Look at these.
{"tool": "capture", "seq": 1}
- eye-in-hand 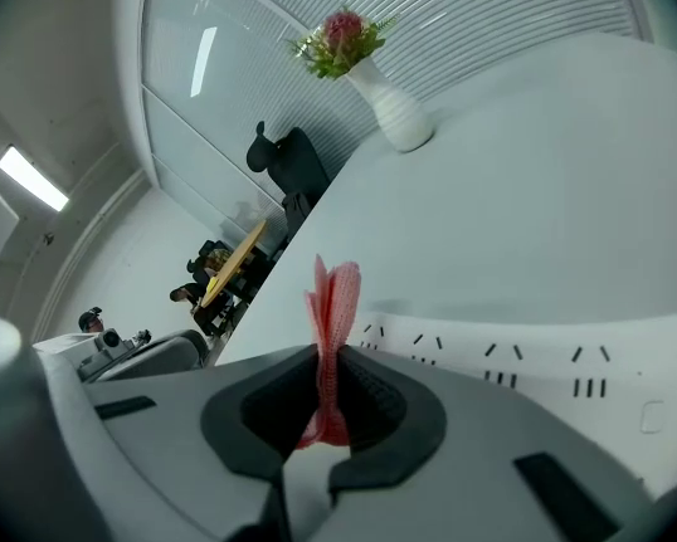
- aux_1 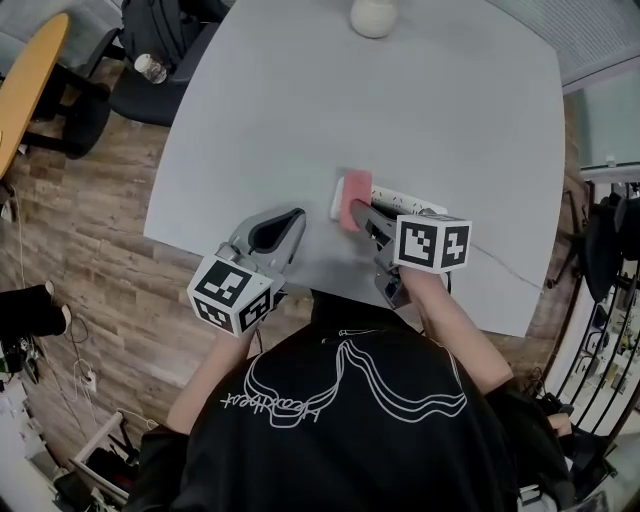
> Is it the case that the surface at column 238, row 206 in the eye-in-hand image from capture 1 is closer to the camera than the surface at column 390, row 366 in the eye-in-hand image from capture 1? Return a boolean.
False
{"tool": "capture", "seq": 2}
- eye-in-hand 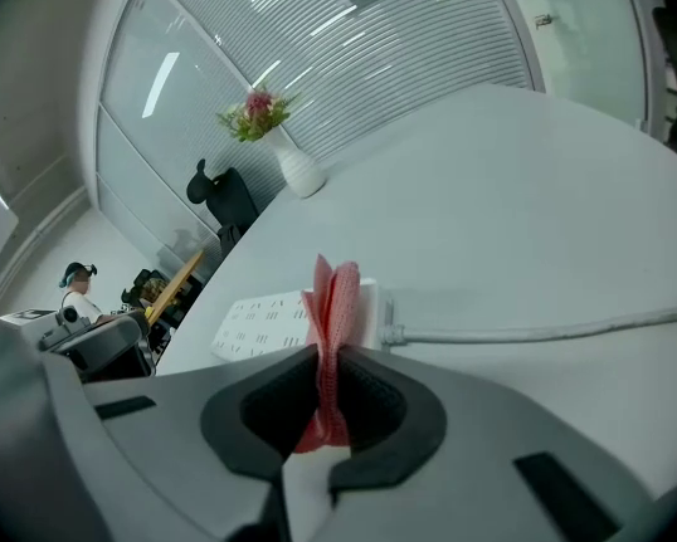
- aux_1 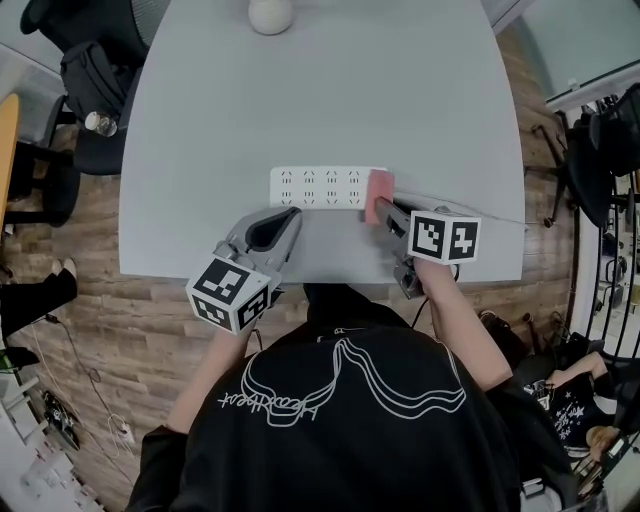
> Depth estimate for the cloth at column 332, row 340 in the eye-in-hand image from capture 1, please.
About 99 mm.
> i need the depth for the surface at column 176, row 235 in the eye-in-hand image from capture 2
About 1652 mm.
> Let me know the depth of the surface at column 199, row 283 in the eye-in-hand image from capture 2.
About 1604 mm.
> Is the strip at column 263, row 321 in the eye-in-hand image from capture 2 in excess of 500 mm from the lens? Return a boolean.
False
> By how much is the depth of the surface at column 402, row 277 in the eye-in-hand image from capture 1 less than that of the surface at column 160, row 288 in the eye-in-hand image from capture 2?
2004 mm.
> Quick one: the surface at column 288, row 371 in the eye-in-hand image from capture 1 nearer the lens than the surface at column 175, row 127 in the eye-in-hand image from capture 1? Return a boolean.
True
